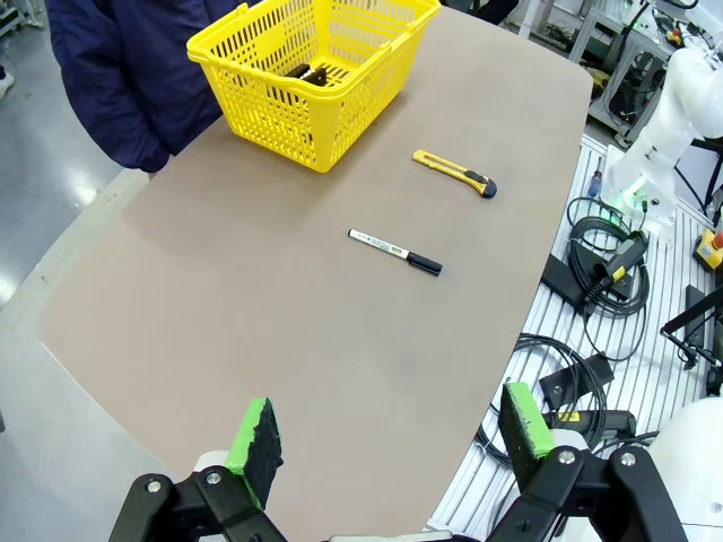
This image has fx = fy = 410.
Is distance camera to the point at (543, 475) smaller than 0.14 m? Yes
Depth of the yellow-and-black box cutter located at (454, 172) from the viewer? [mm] Maybe 626 mm.
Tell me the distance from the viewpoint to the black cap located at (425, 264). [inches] Its depth is about 21.5 in.
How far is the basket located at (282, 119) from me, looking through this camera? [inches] 20.4 in or so.
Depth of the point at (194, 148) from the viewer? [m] About 0.625 m.
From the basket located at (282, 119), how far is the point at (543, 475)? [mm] Best guess: 527 mm.
